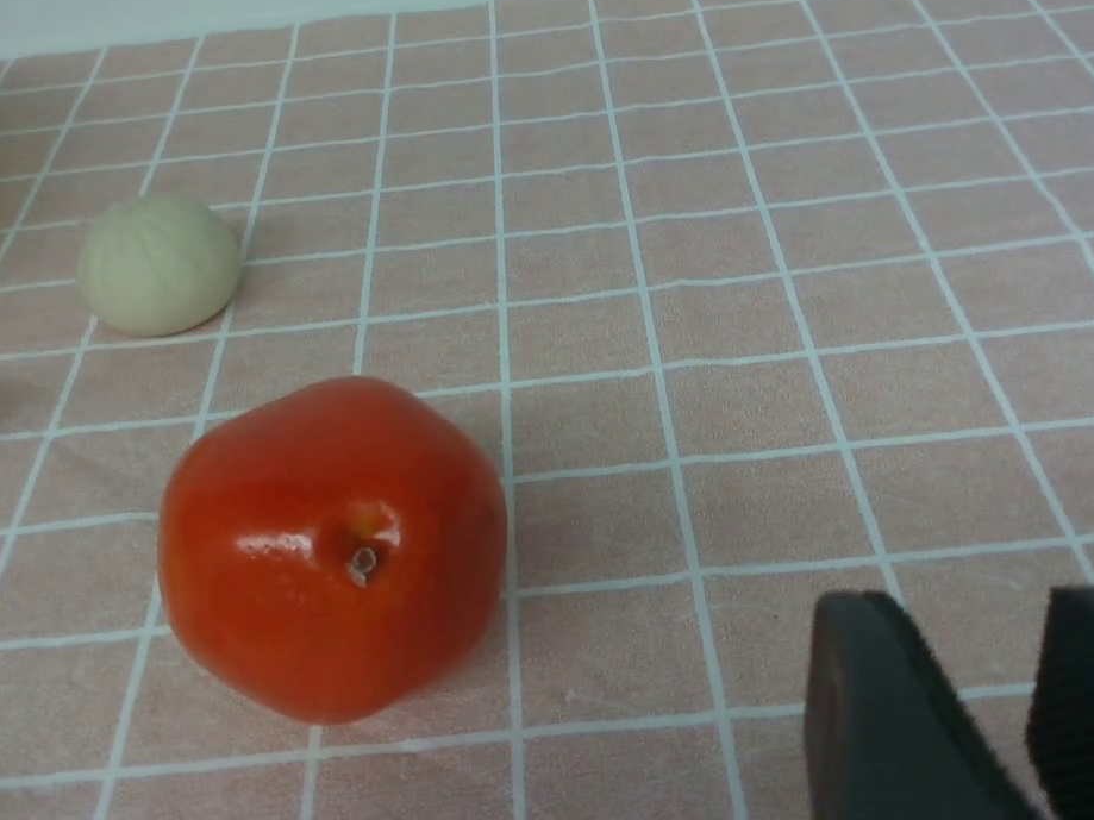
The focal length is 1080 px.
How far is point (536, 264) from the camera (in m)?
0.390
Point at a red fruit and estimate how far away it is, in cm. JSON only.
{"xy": [332, 548], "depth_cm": 21.9}
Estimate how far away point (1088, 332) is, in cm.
34.1
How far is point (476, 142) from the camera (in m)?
0.453
